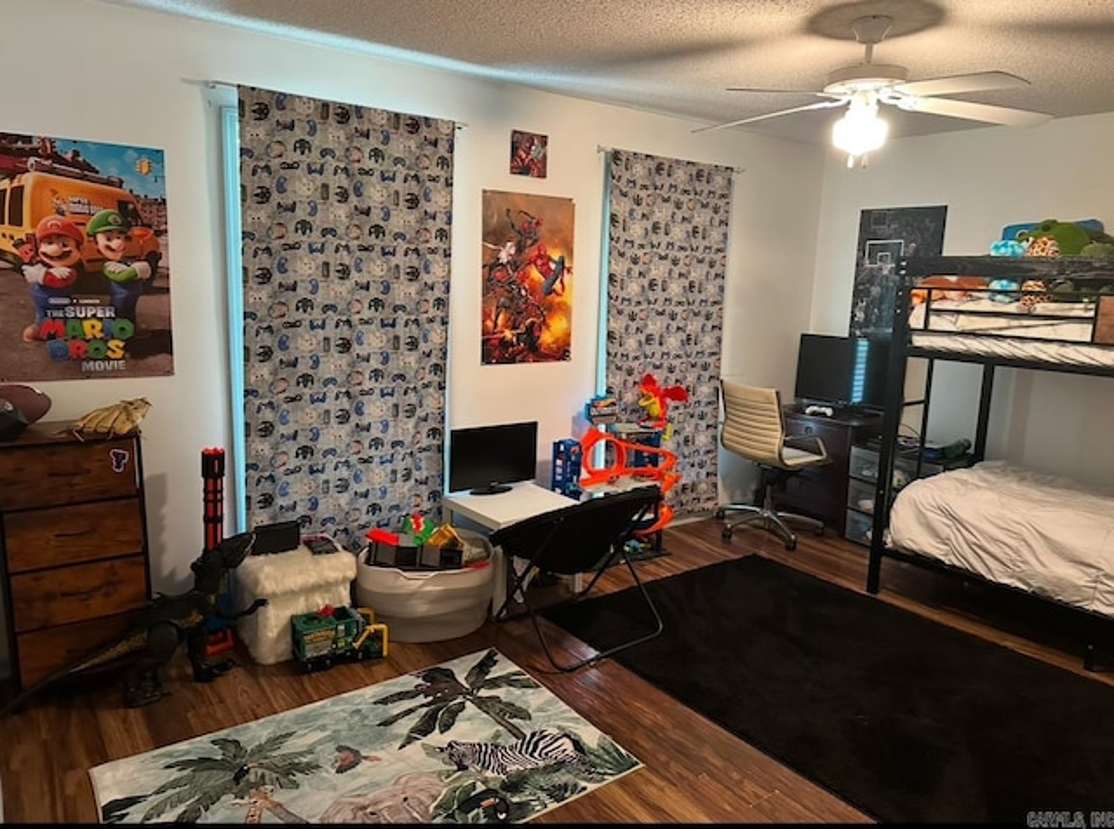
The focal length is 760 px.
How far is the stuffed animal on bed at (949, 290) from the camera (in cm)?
372.5
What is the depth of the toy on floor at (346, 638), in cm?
310.9
